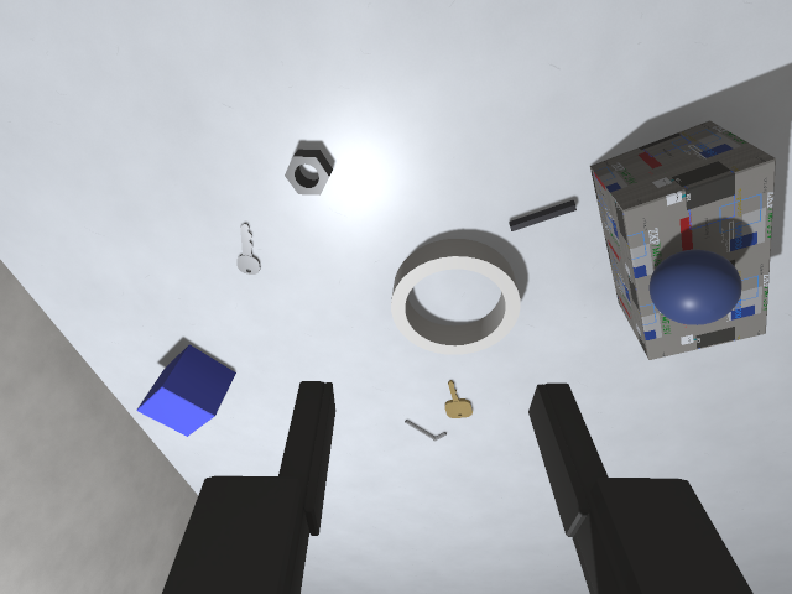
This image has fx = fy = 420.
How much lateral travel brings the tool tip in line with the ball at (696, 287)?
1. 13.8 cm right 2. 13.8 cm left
1. 13.8 cm right
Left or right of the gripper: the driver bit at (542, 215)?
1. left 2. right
2. right
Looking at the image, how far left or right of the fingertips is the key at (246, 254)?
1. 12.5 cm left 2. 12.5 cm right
1. 12.5 cm left
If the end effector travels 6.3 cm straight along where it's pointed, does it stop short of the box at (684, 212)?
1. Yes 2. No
1. Yes
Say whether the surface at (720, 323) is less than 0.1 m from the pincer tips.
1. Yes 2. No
2. No
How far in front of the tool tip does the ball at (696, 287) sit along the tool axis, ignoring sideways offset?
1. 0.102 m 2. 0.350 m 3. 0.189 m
1. 0.102 m
